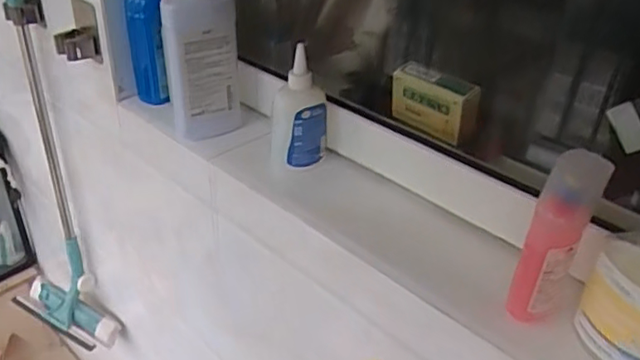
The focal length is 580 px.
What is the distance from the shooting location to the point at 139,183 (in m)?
0.93

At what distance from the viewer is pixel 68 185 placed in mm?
1100

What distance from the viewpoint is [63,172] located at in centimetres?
109.0

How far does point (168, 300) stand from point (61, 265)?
502 millimetres

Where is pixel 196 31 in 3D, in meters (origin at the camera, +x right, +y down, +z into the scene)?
(-0.136, -0.163, 0.640)

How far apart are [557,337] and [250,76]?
48.8 cm

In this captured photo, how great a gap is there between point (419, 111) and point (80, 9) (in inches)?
17.30

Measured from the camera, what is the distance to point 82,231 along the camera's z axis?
1150mm

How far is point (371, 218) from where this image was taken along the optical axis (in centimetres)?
58.4

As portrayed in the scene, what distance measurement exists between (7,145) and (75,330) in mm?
423

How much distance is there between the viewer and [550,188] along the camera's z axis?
43.7 cm

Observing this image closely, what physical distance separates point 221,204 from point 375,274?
0.25 m

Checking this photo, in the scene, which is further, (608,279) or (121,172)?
(121,172)

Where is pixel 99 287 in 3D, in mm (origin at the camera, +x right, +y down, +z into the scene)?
(-451, 220, 1194)

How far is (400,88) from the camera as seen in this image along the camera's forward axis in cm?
72.9

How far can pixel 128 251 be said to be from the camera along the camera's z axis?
110.1cm

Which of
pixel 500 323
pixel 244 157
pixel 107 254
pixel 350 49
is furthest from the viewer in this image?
pixel 107 254

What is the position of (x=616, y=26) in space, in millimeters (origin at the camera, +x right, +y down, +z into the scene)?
(883, -458, 1736)

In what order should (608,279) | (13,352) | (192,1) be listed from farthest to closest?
(13,352) → (192,1) → (608,279)

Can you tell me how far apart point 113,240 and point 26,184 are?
0.31 metres

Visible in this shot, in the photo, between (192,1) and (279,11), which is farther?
(279,11)

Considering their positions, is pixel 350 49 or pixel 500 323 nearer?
pixel 500 323

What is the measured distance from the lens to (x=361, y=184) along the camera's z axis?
62.7 cm
